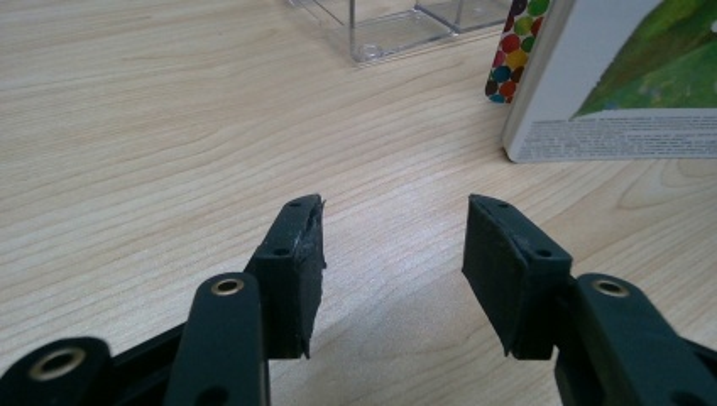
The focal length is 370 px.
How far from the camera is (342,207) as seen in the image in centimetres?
15.5

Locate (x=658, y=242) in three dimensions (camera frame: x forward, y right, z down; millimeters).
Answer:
(147, 121, 16)

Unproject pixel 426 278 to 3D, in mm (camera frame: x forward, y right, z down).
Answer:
(134, 25, 27)

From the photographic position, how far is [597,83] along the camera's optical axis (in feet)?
0.49

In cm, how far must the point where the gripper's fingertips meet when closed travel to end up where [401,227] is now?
3.6

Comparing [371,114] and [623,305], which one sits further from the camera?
[371,114]

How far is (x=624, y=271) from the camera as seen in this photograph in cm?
13.7

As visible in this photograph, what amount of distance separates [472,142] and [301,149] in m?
0.09

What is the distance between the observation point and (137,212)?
0.490ft

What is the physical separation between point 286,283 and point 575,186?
149 mm

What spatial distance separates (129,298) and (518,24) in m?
0.20

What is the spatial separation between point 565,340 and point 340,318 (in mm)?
73

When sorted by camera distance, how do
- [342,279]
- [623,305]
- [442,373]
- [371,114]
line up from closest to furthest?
1. [623,305]
2. [442,373]
3. [342,279]
4. [371,114]

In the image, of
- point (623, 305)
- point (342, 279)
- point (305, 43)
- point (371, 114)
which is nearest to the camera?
point (623, 305)

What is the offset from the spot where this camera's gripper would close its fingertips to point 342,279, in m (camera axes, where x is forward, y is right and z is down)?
(0.019, -0.015, 0.020)

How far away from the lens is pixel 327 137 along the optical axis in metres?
0.18

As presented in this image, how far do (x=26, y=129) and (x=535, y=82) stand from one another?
0.24 meters

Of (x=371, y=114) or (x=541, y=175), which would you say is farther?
(x=371, y=114)

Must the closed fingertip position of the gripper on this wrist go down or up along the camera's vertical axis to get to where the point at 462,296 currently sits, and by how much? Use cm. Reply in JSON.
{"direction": "down", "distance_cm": 2.6}

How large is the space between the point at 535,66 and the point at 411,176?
0.222ft

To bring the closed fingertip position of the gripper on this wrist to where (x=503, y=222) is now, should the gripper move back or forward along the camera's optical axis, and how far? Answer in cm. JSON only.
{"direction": "back", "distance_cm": 3.2}

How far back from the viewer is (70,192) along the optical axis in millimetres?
155

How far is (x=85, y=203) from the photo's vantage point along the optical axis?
151 mm

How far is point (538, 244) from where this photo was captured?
2.83 inches

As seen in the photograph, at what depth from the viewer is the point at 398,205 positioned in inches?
6.14

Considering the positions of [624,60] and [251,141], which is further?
[251,141]

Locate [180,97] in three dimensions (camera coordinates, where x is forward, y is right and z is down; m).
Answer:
(0.201, -0.098, -0.058)
